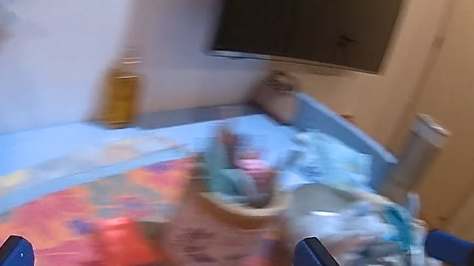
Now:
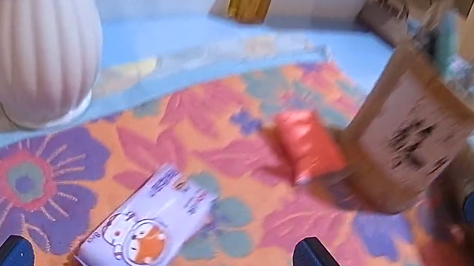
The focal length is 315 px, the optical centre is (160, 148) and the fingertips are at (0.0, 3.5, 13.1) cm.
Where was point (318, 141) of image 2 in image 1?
[133, 241]
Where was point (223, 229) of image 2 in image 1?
out of view
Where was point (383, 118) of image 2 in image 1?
[174, 227]
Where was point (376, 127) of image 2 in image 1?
[171, 232]
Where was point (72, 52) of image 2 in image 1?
out of view
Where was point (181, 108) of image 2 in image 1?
[32, 215]
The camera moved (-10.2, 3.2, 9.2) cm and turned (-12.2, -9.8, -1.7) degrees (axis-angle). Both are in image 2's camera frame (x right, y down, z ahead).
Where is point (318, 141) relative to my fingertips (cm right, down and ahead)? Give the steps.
Match in image 1: (133, 241)
Lens distortion: too large to triangulate
Estimated depth ≈ 21.9 cm
Right of the camera ≈ 12.1 cm
Down from the camera ≈ -0.6 cm
Offset = (right, down, depth) - fingertips = (12.1, -0.6, 21.9) - (0.0, 3.5, 13.1) = (12.1, -4.1, 8.8) cm
Would the fingertips close on that exact spot? no
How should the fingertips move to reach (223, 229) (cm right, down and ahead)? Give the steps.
Match in image 1: out of view, so can't triangulate
Estimated depth ≈ 18.8 cm
Right of the camera ≈ 3.9 cm
Down from the camera ≈ 5.0 cm
Offset = (right, down, depth) - fingertips = (3.9, 5.0, 18.8) - (0.0, 3.5, 13.1) = (3.9, 1.5, 5.7) cm
Would the fingertips close on that exact spot? no
